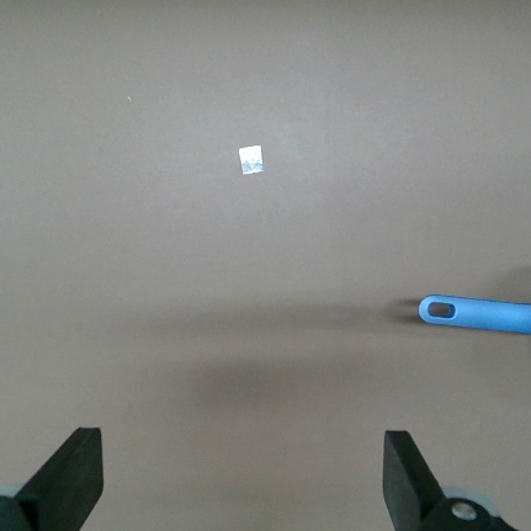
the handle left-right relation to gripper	Right
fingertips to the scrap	43 cm
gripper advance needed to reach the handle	32 cm
